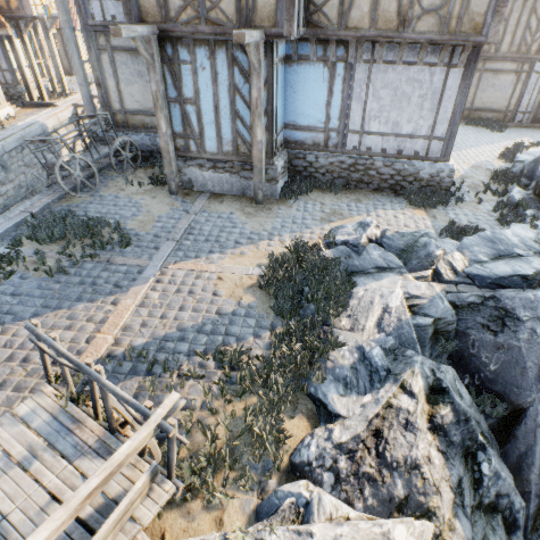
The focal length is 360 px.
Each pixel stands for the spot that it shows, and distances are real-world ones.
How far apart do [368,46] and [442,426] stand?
30.5 ft

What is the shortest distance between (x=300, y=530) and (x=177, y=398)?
1.67 m

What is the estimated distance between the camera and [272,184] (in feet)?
34.9

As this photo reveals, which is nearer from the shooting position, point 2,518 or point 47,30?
point 2,518

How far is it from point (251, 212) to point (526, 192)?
8341 mm

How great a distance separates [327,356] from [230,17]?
7806 millimetres

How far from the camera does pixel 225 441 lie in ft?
15.2

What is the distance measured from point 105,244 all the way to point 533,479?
32.6 feet

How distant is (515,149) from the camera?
14.4m

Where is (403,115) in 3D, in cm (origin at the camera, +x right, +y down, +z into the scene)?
(378, -434, 1025)

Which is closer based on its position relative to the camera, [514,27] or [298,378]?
[298,378]

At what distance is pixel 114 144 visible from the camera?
11477 mm

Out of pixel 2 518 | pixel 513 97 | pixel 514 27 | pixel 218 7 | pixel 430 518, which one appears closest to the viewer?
pixel 2 518

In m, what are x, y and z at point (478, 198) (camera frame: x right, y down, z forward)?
(6.18, -2.10, 10.55)

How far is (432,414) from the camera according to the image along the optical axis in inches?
187

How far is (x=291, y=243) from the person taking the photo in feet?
27.3

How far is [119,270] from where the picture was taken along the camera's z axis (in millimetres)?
7855

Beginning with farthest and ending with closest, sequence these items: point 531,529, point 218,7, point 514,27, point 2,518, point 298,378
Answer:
point 514,27 > point 218,7 > point 531,529 > point 298,378 > point 2,518

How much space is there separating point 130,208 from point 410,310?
7814mm

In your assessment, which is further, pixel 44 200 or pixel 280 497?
pixel 44 200

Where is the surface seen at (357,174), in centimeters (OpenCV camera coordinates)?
(274, -293, 1126)

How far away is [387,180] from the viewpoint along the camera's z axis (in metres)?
11.1

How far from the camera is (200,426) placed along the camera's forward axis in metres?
4.75
